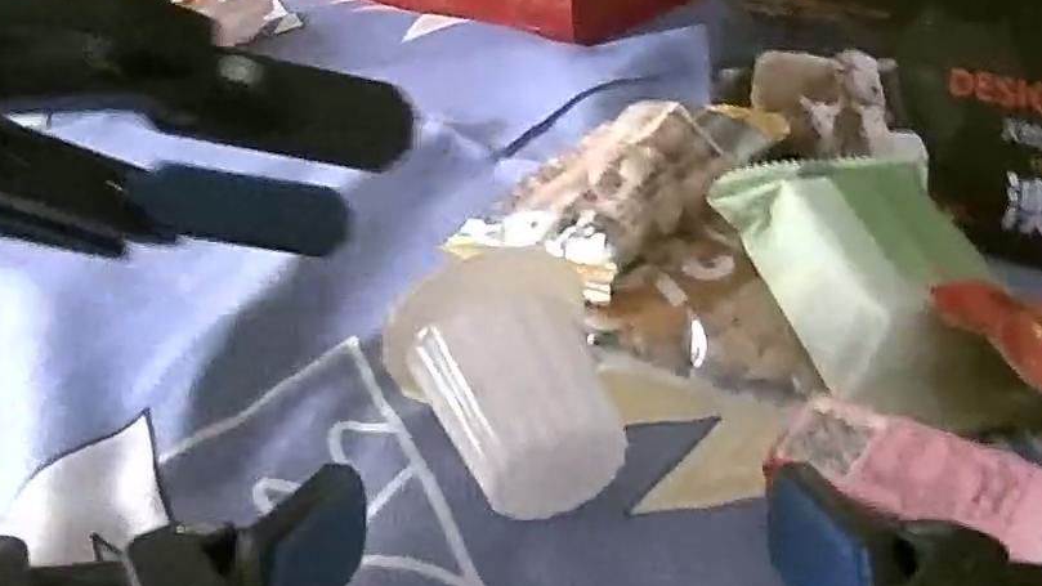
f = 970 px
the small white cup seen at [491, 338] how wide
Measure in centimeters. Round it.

I'd put it at 3cm.

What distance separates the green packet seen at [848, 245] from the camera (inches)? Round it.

It's about 8in away.

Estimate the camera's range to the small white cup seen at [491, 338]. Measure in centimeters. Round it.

Somewhere near 18cm.

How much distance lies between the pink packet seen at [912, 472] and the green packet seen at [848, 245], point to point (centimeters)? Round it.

They're about 7cm apart.

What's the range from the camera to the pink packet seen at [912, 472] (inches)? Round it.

Looks like 6in.

